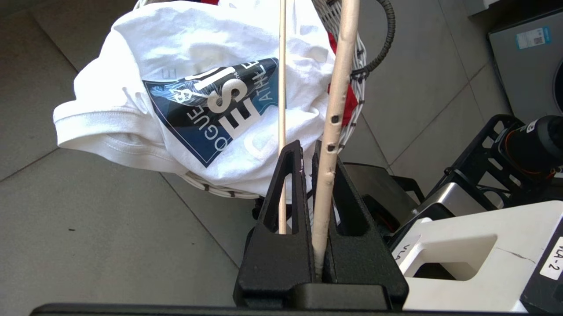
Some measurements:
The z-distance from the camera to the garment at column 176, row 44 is 0.303 metres.
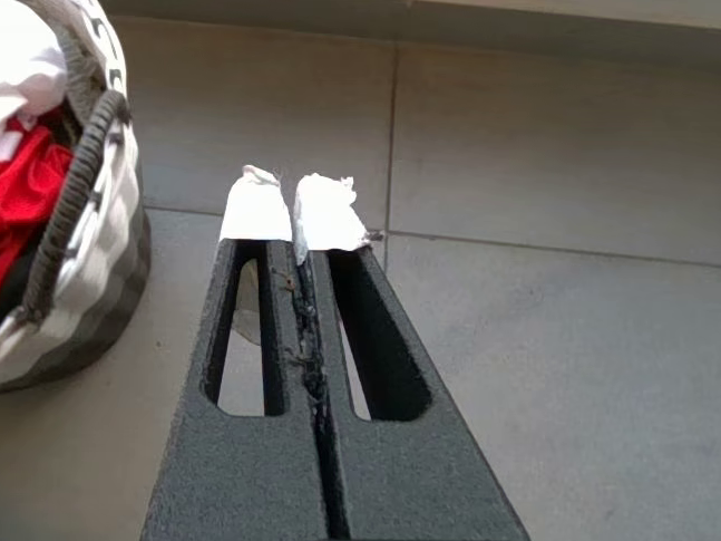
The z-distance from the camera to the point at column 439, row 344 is 0.759 metres.
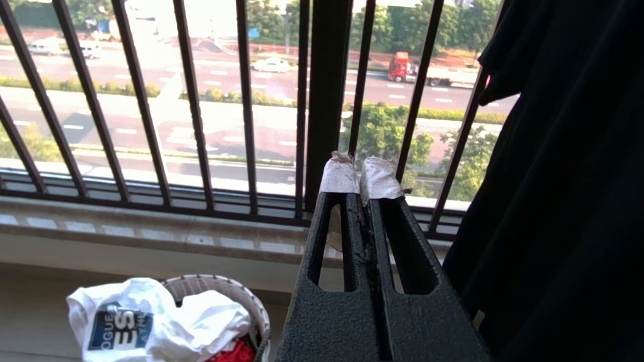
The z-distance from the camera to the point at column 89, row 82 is 0.947 metres.
